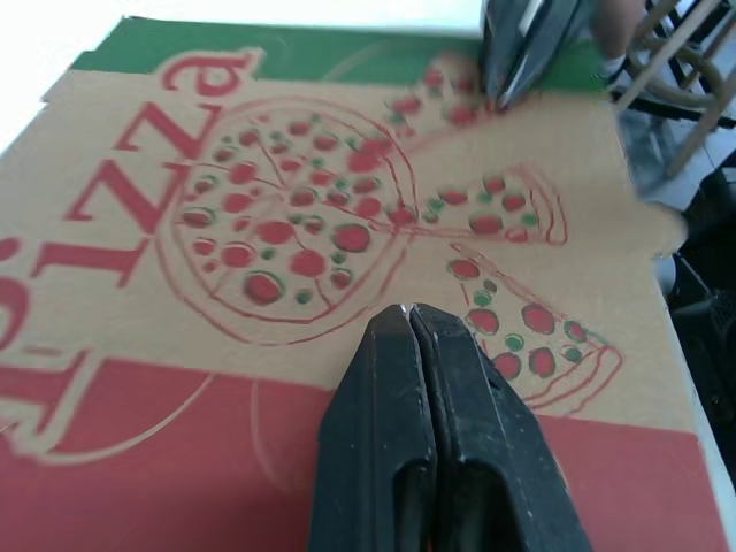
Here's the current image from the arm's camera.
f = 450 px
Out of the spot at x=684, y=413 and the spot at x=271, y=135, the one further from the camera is the spot at x=271, y=135.
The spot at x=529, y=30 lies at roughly 6 in from the camera.
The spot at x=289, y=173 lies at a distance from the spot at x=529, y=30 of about 3 in.
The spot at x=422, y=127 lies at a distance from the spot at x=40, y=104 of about 6 in.
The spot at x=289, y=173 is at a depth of 5 in.
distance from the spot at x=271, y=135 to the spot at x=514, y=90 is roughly 3 in
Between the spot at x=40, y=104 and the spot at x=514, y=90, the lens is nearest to the spot at x=514, y=90.
